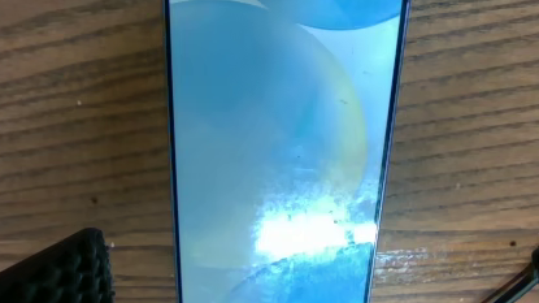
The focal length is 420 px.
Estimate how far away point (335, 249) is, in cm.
15.9
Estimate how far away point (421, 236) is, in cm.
16.9
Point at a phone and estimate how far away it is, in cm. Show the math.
Pixel: (285, 17)
Edges: (170, 139), (390, 139)
Size in the image = 390 - 170 = 220 px
Real size: about 7.4 cm
Distance = focal length * real size / size in the image = 420 * 7.4 / 220 = 14.1 cm
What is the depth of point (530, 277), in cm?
17.7
